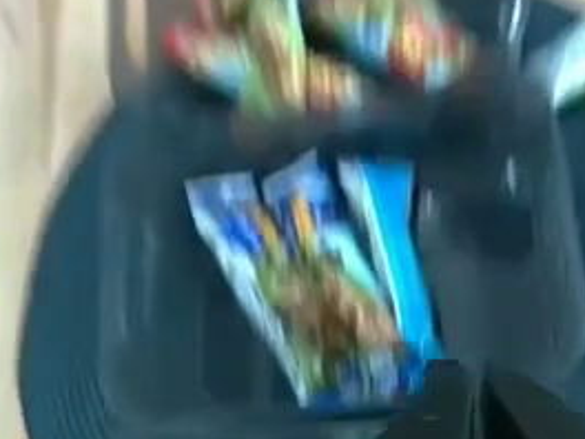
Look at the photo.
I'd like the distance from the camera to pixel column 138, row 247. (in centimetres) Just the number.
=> 34.7
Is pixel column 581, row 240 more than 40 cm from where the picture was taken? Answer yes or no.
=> No
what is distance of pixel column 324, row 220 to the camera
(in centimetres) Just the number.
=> 35.9
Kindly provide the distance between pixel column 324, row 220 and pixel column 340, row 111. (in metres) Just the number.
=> 0.053
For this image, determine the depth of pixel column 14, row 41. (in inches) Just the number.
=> 19.4
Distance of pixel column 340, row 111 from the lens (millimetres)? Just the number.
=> 349
